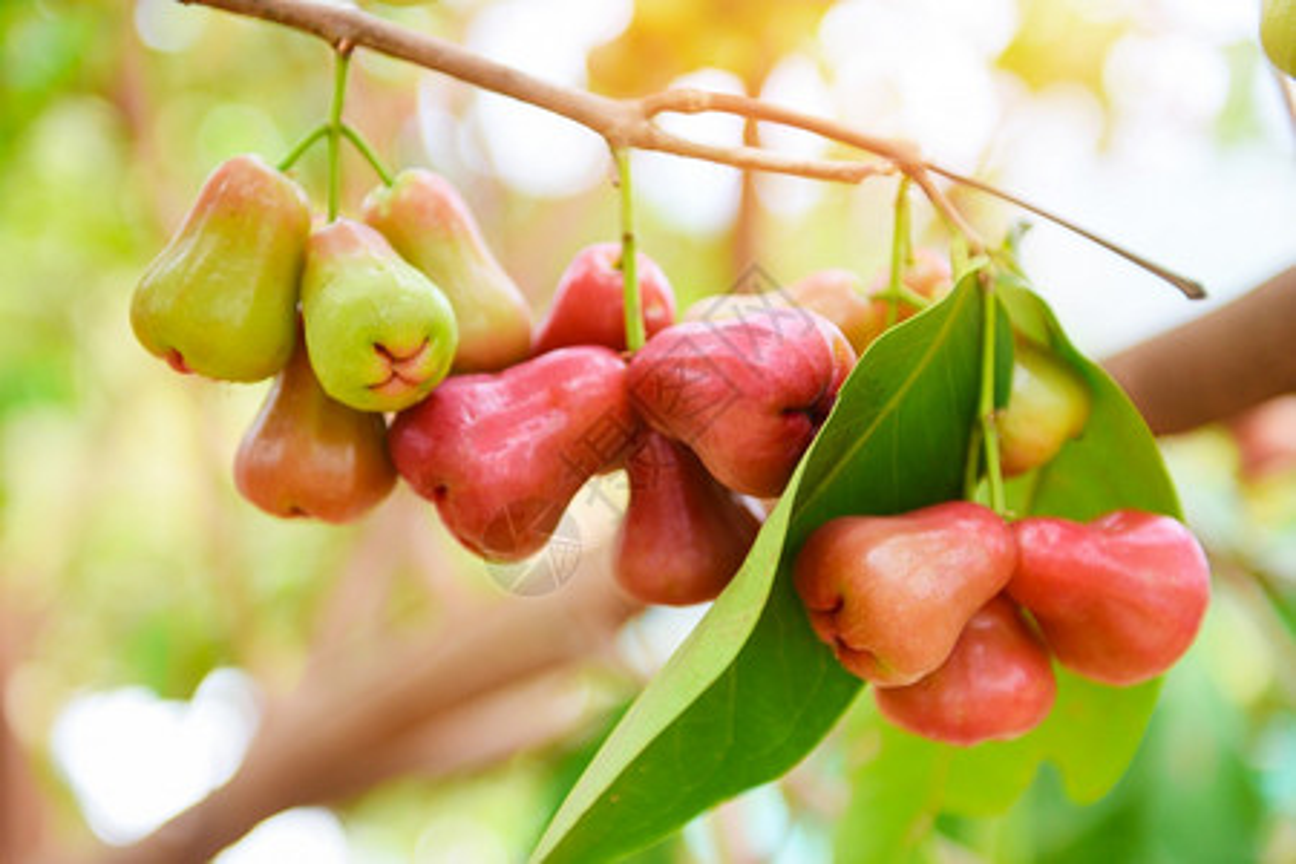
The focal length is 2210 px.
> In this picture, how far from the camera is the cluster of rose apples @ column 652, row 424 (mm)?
483 mm.
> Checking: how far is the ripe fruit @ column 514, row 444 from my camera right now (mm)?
475 mm.
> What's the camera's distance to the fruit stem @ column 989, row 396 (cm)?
48.7 cm.
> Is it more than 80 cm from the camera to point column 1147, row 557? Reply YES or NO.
NO.
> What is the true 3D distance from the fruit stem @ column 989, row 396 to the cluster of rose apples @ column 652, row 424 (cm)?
7.5 cm.
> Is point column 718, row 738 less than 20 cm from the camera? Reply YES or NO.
NO.
